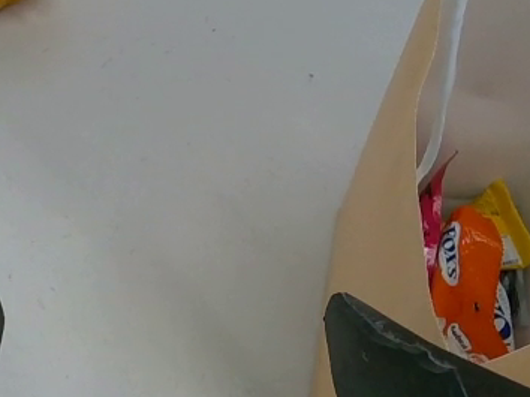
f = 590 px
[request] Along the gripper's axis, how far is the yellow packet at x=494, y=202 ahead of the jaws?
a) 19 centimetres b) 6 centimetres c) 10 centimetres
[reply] a)
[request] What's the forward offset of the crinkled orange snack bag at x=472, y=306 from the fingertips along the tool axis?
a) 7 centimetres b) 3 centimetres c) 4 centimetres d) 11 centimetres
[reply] d)
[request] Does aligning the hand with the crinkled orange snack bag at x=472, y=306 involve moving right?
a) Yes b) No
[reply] a)
